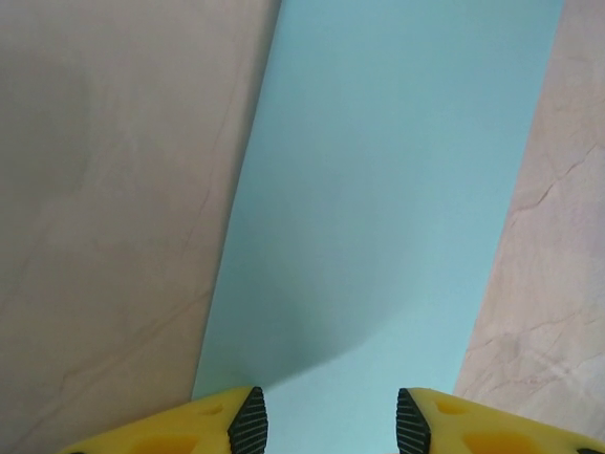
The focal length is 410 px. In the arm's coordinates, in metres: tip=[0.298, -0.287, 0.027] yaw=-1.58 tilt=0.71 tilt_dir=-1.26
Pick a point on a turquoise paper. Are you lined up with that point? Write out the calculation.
Turquoise paper: pixel (395, 110)
Going straight down, the gripper lands at: (300, 388)
Gap right in the image ≈ 0.027 m
Gap up in the image ≈ 0.066 m
Image right, in the arm's axes = (cos(yaw), sin(yaw)) = (cos(-1.58), sin(-1.58)) = (-0.009, -1.000)
Image up, in the arm's axes = (-sin(yaw), cos(yaw)) = (1.000, -0.009)
Move = gap right · image right + gap up · image up = 0.027 · (-0.009, -1.000) + 0.066 · (1.000, -0.009) = (0.066, -0.028) m
New position = tip + move = (0.298, -0.287) + (0.066, -0.028) = (0.364, -0.315) m
Length of the move = √(0.066² + (-0.028)²) = 0.072 m
Lined up (within 0.02 m)? 0.072 ≥ 0.02, so no
